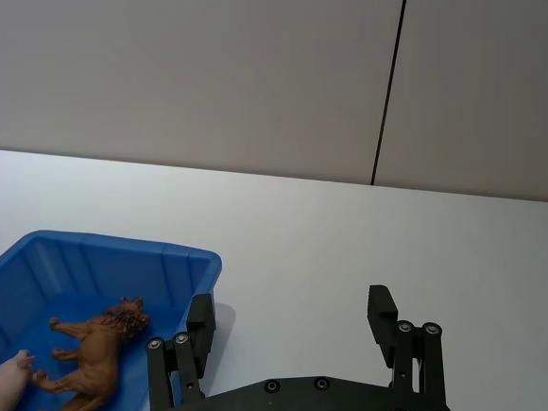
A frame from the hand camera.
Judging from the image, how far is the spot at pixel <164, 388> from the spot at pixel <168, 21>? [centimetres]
45.0 centimetres.
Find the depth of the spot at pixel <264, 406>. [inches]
4.2 inches.
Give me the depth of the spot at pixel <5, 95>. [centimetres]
55.1 centimetres.
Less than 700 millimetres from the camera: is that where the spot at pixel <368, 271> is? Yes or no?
Yes.
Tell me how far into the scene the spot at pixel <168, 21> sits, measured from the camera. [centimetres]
46.0 centimetres.
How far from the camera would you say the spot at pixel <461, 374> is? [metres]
0.299 metres.
